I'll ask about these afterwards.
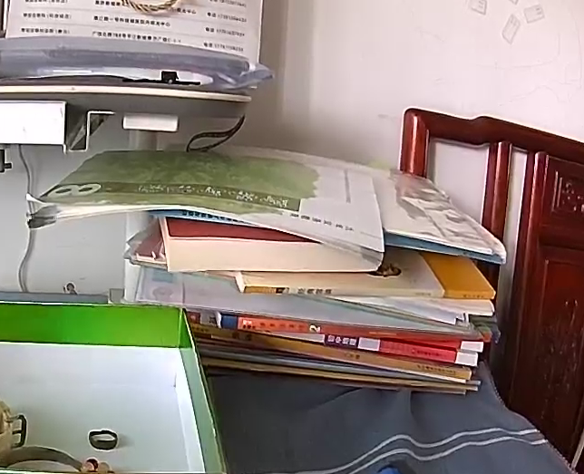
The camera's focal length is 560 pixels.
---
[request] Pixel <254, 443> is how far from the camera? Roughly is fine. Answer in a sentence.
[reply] Seen from the camera, pixel <254, 443> lies at a depth of 374 millimetres.
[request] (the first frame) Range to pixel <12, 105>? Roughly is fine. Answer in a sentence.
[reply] Pixel <12, 105> sits 313 millimetres from the camera.
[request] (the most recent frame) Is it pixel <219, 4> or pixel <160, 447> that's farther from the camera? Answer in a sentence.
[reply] Of pixel <219, 4> and pixel <160, 447>, the camera is farther from pixel <219, 4>.
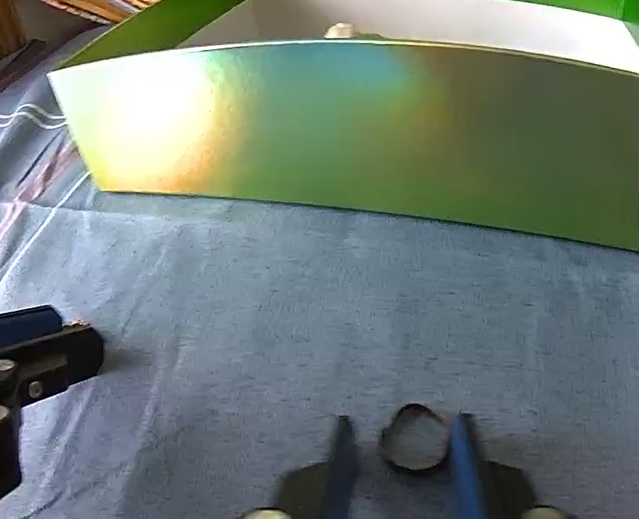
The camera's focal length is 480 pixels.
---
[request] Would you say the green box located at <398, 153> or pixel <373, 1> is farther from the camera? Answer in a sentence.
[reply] Given the green box located at <398, 153> and pixel <373, 1>, the farther one from the lens is pixel <373, 1>.
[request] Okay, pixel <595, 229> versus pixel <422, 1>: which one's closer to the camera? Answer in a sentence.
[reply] Between pixel <595, 229> and pixel <422, 1>, the one closer to the camera is pixel <595, 229>.
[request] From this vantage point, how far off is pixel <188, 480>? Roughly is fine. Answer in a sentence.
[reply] The depth of pixel <188, 480> is 126 millimetres.
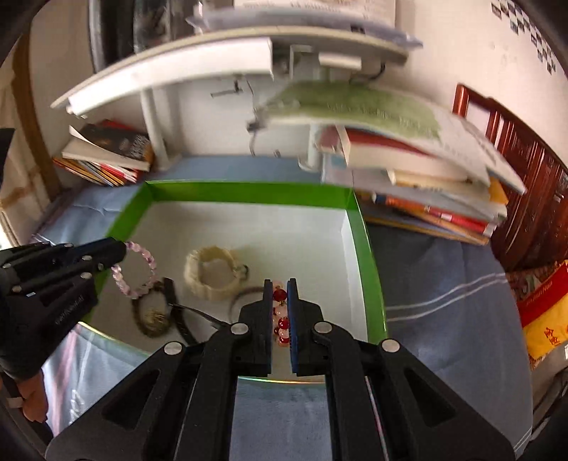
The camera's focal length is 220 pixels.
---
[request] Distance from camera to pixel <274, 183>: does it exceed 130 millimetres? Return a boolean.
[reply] True
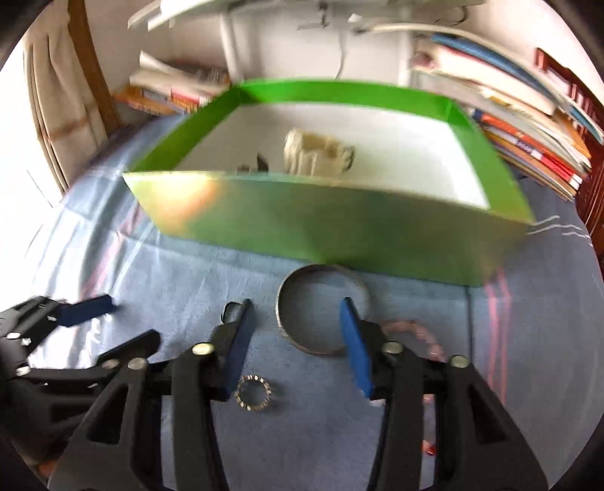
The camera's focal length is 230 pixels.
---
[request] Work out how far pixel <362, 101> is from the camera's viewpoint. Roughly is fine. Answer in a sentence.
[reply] Seen from the camera, pixel <362, 101> lies at a depth of 229 millimetres.
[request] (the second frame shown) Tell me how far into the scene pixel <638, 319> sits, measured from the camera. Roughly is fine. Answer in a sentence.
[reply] Pixel <638, 319> appears at a camera distance of 136 millimetres.
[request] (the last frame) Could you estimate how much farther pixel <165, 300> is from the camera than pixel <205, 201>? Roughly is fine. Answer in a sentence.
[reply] Pixel <165, 300> sits deeper in the scene than pixel <205, 201>, by 23 millimetres.
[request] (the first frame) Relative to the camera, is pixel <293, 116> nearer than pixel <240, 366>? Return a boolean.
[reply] False
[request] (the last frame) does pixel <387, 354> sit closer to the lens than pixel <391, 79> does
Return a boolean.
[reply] True
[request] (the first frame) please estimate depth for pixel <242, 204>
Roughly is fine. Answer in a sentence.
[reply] The range from the camera to pixel <242, 204> is 392 millimetres.
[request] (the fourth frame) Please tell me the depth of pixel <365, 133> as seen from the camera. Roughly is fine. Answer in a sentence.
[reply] Looking through the camera, pixel <365, 133> is about 255 millimetres away.
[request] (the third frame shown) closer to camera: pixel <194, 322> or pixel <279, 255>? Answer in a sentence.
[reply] Pixel <194, 322> and pixel <279, 255> differ in depth, and the closer of them is pixel <194, 322>.
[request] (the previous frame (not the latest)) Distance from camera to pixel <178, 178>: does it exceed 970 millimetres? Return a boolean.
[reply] False
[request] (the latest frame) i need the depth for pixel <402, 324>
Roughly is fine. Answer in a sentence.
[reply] The camera's distance to pixel <402, 324> comes out to 130 millimetres.
